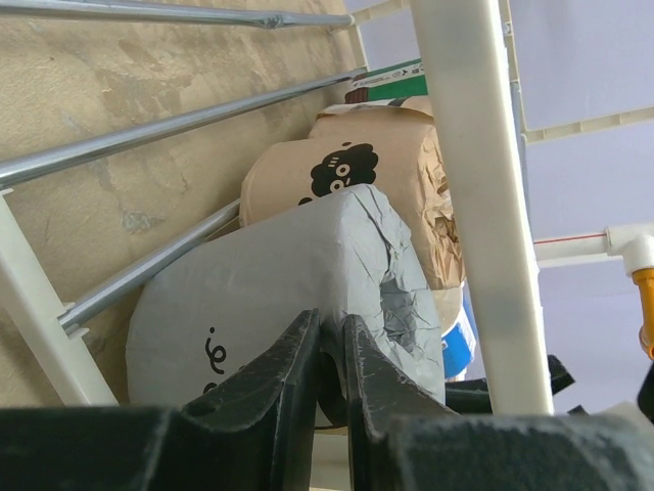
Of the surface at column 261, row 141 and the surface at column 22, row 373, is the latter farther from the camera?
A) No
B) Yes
A)
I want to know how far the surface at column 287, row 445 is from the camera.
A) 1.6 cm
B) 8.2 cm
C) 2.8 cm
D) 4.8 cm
B)
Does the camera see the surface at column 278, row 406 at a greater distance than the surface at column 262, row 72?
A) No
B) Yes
A)
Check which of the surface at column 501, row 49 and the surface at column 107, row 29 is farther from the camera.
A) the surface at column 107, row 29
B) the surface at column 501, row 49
A)
